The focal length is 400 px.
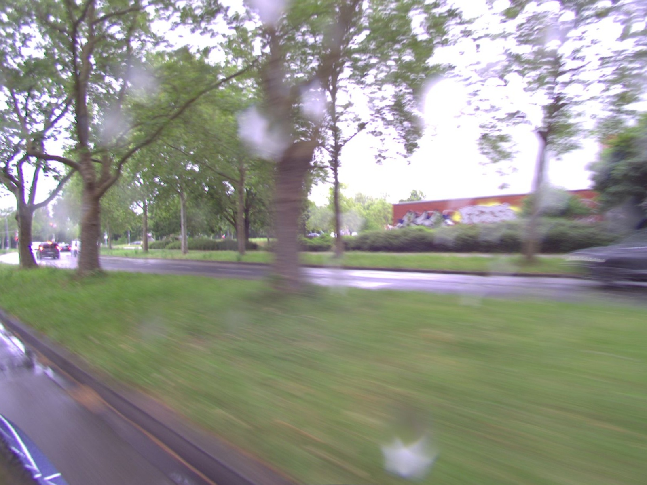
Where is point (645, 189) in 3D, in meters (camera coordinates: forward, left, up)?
(18.95, -15.62, 2.49)

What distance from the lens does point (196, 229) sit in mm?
69588

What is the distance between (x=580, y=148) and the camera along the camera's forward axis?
1853cm

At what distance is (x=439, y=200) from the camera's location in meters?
38.0

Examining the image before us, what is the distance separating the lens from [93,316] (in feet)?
30.3

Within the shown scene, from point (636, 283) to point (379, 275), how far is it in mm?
10411

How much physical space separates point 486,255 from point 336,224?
38279mm

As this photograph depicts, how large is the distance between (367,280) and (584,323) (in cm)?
1230

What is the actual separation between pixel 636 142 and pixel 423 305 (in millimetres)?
19545

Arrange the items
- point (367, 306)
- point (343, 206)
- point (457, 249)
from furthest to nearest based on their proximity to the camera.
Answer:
point (343, 206)
point (457, 249)
point (367, 306)

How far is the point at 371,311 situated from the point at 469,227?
87.8ft

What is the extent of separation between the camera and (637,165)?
19185mm

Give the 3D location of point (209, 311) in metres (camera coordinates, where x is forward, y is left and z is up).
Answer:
(8.79, 2.44, -1.45)

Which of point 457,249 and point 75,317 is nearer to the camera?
point 75,317

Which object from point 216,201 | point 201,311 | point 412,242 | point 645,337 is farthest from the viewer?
point 216,201

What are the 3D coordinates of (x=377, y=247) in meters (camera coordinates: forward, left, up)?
(30.34, -4.13, -0.38)

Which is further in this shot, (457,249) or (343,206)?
(343,206)

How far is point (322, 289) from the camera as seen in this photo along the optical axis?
23.3 ft

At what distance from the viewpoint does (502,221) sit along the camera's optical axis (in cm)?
3010

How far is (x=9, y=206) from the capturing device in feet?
84.2

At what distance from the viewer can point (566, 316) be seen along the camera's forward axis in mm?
6339

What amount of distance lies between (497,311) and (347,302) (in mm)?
3016

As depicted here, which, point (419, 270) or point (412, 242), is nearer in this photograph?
point (419, 270)
